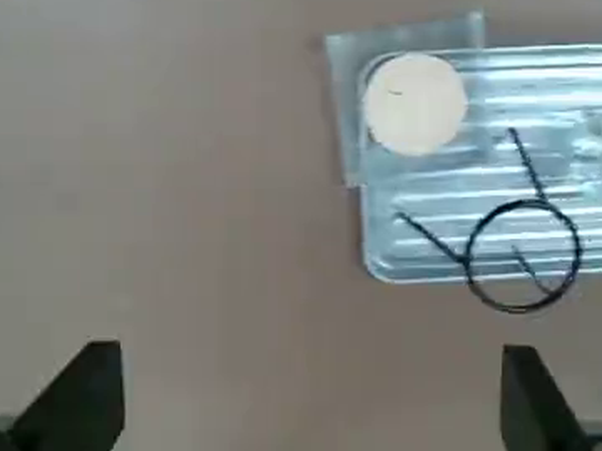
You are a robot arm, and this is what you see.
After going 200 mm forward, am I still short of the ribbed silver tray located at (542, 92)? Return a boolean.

True

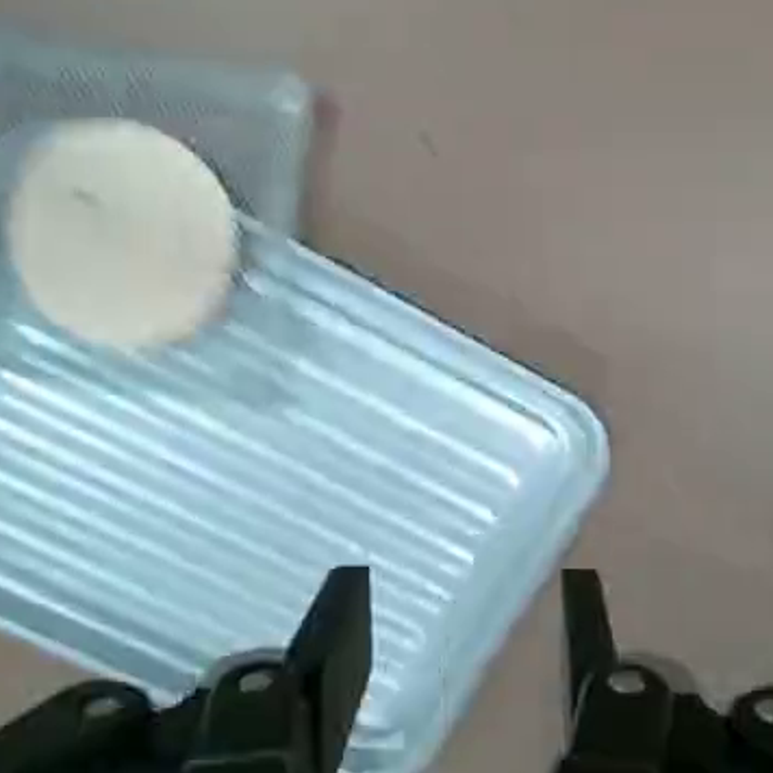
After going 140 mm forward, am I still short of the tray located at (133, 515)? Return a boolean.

True

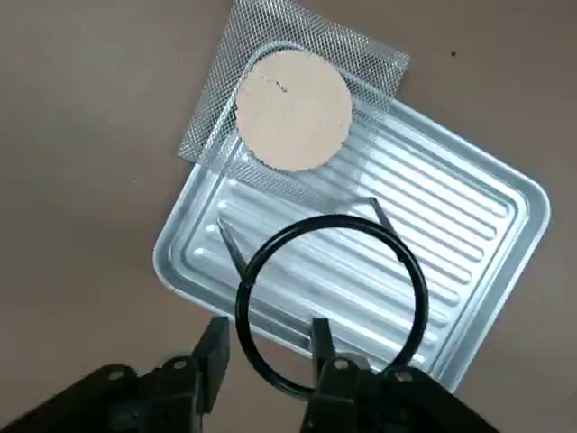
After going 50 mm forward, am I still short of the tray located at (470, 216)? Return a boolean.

True

